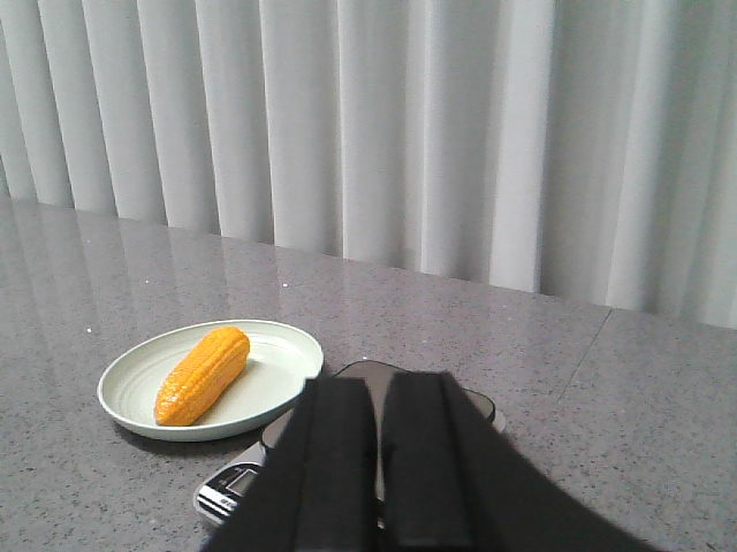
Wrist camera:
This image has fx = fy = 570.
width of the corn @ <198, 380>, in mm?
44 mm wide.

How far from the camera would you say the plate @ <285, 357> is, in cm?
Close to 57.2 cm.

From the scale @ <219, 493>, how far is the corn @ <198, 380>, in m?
Straight line: 0.123 m.

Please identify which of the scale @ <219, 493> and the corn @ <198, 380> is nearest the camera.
I'd say the scale.

